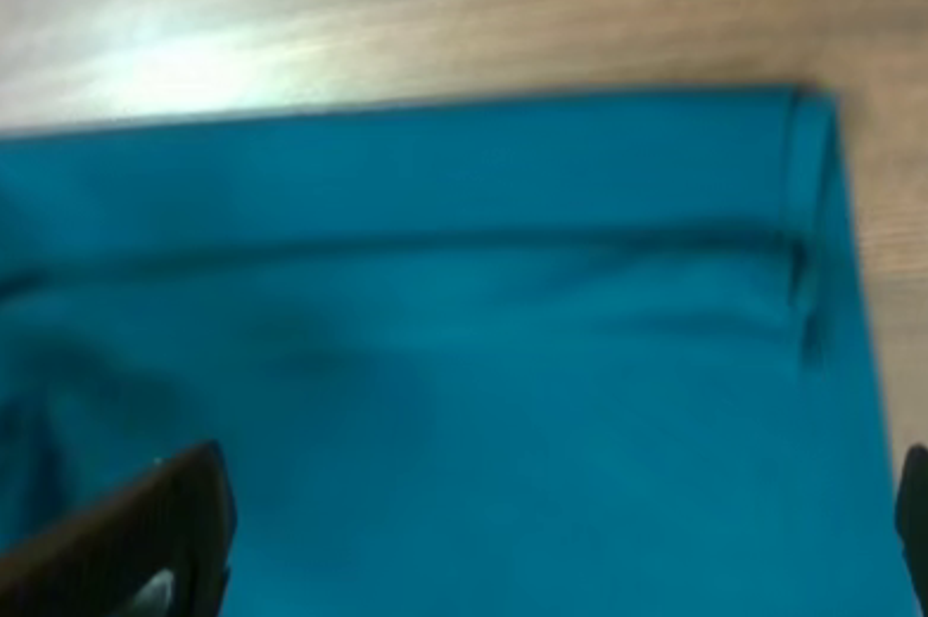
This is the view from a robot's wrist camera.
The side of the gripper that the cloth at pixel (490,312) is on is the left.
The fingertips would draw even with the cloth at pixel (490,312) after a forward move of 8.9 in.
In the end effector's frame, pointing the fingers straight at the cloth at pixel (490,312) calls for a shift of 1.7 in to the left and 4.8 in down.
